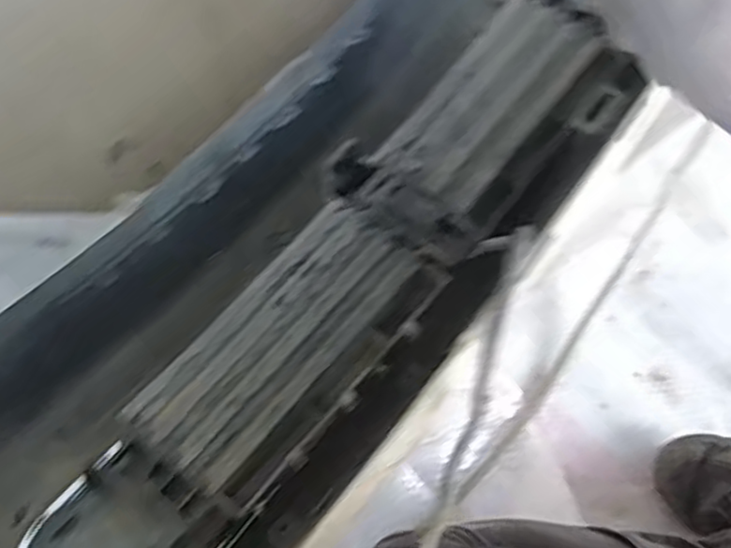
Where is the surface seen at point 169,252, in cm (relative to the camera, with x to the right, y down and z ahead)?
(-23.2, -2.4, 85.2)

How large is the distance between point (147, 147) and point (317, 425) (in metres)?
0.580

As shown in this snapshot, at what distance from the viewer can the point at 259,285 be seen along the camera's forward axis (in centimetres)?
71.8

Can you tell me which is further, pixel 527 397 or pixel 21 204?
pixel 21 204

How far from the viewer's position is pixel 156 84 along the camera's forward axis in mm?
1031

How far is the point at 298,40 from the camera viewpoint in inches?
45.83

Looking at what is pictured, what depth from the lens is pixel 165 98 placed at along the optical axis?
1033mm

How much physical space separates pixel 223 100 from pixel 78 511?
0.626 metres

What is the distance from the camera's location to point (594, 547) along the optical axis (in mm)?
591

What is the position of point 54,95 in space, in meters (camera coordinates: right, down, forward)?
(-0.434, -0.247, 1.025)

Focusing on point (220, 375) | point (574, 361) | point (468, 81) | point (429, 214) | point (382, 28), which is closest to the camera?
point (220, 375)

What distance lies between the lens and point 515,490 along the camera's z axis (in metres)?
0.781

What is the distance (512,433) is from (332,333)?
0.271m

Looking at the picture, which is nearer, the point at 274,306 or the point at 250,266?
the point at 274,306

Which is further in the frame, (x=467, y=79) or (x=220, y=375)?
(x=467, y=79)

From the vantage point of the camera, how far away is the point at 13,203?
100.6 cm

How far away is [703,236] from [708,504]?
377mm

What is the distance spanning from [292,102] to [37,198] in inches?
15.84

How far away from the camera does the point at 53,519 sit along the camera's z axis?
2.267 feet

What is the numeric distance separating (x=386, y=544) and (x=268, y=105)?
539 mm

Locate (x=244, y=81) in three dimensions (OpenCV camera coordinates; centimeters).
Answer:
(-17.9, -27.9, 108.7)

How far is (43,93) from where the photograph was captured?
1.022m

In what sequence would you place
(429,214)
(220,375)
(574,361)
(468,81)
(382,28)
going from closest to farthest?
(220,375)
(429,214)
(468,81)
(574,361)
(382,28)
